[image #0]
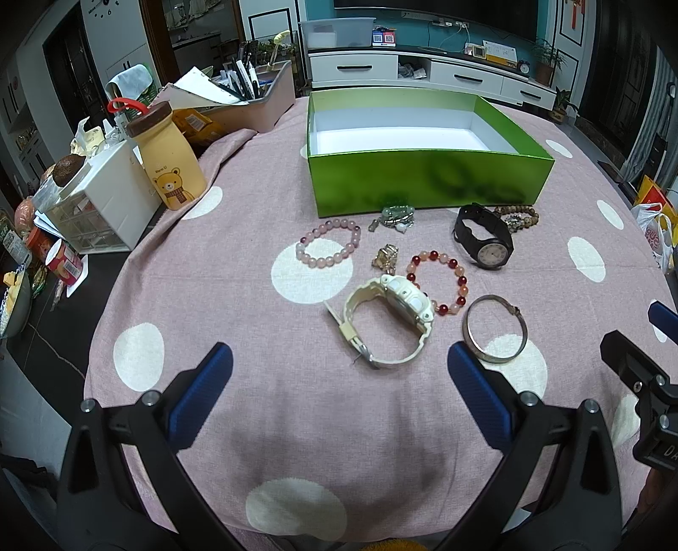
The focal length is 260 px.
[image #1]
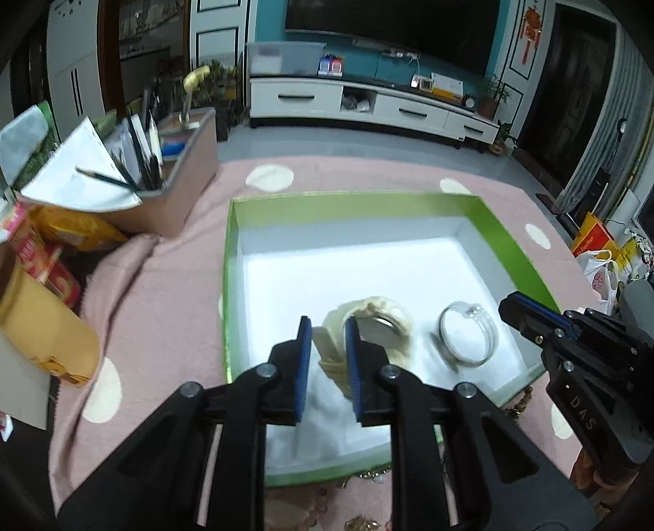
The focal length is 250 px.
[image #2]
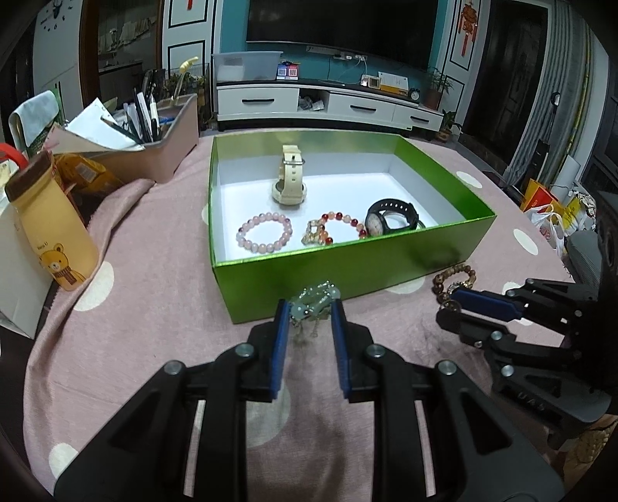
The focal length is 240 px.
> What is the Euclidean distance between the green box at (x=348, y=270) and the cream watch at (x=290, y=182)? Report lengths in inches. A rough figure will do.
roughly 5 inches
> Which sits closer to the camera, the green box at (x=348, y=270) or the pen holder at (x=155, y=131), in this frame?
the green box
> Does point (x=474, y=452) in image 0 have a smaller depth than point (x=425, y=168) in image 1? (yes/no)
yes
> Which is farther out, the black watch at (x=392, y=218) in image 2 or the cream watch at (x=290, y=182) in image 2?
the black watch
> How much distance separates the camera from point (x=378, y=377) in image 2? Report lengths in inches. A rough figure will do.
roughly 3 inches
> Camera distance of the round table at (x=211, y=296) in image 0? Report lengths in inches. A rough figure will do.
roughly 9 inches
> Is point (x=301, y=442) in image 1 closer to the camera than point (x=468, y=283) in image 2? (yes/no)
yes
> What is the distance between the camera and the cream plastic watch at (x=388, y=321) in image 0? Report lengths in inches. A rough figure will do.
roughly 8 inches
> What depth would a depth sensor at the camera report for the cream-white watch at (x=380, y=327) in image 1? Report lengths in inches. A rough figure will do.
roughly 5 inches
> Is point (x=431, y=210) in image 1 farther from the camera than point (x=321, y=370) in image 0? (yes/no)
yes
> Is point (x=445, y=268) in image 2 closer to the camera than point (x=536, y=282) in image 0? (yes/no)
no
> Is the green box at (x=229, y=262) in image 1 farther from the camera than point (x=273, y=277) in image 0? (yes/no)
no
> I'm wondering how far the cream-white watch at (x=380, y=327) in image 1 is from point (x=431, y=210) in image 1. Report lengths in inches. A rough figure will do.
roughly 7 inches
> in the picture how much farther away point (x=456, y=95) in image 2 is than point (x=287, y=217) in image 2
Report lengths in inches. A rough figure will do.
roughly 64 inches
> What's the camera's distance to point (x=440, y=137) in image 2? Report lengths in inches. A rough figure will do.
roughly 82 inches
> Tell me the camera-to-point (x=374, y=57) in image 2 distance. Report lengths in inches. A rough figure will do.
roughly 62 inches
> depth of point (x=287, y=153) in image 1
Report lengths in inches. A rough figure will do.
roughly 52 inches
